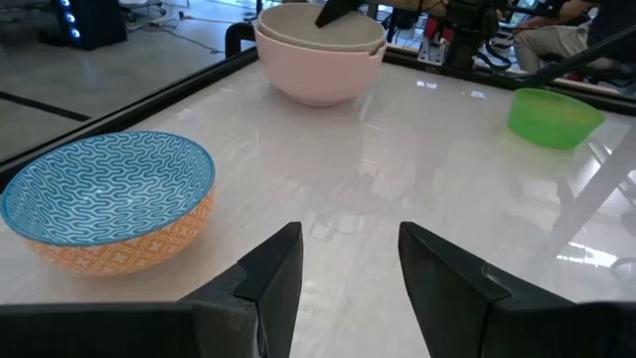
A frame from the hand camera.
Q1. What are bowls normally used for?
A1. Holding or serving food

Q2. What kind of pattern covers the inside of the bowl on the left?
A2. Wavy, maze-like lines

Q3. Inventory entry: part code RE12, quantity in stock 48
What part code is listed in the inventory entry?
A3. RE12

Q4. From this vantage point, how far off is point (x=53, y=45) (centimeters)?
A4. roughly 259.8 cm

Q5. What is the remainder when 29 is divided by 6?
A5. The remainder is 5.

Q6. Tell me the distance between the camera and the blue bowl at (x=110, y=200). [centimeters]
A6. roughly 24.5 cm

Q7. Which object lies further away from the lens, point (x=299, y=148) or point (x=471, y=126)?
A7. point (x=471, y=126)

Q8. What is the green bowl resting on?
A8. The green bowl is on a shiny white tabletop.

